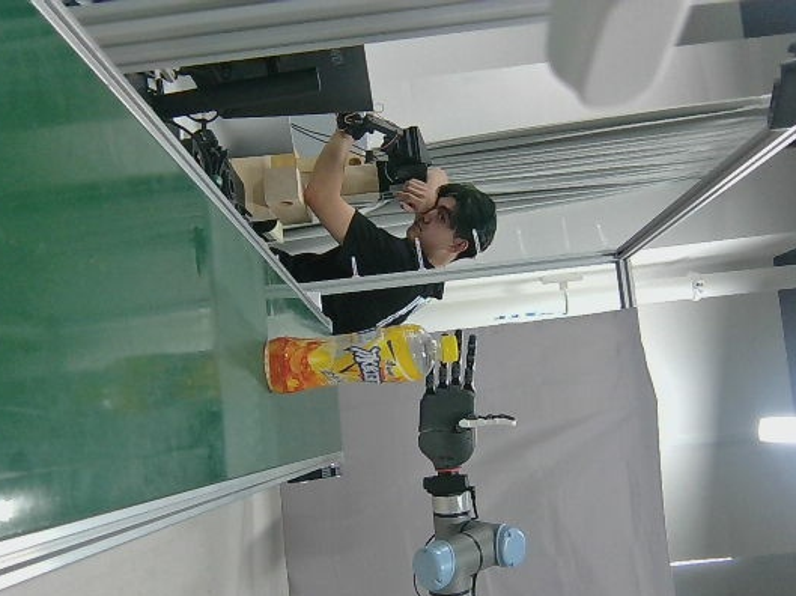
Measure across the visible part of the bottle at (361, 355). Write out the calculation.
Physical span ≈ 5.7 cm
Endpoints: (359, 334), (364, 381)
Span in pixels = √((364 − 359)² + (381 − 334)²) = 47 px
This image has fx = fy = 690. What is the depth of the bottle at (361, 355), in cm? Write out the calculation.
Depth = focal length × physical span / span in pixels = 690 × 5.7 / 47 = 83.7 cm
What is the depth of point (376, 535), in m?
1.683
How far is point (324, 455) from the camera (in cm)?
116.9
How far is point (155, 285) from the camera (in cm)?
46.1
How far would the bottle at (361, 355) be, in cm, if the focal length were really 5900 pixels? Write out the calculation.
Depth = focal length × physical span / span in pixels = 5900 × 5.7 / 47 = 715.5 cm
